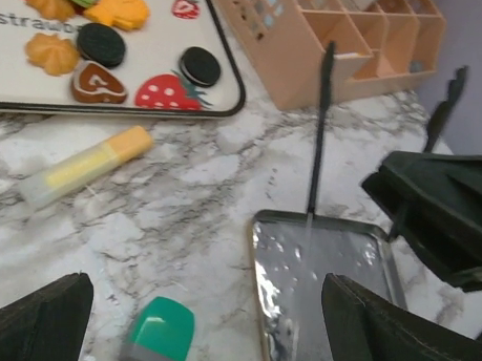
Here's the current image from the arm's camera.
<question>Would the brown heart cookie at (96,85) be too far for the gripper if its fingertips can move just 20 cm? Write 1 for yes and 0 for no.</question>
<answer>1</answer>
<question>Moving the gripper 10 cm ahead, are its fingertips carried past the black round cookie at (100,44)? Write 1 for yes and 0 for no.</question>
<answer>0</answer>
<question>How should the brown heart cookie at (96,85) be displaced, using the camera's left/right, up/down and forward/back directions, so that it sits where the orange flower cookie at (54,54) is?</question>
<answer>left: 3.4 cm, up: 2.5 cm, back: 0.7 cm</answer>
<question>right or left: which way should the black round cookie at (100,44) be moved, in this photo, to come into line with the gripper?</question>
<answer>right</answer>
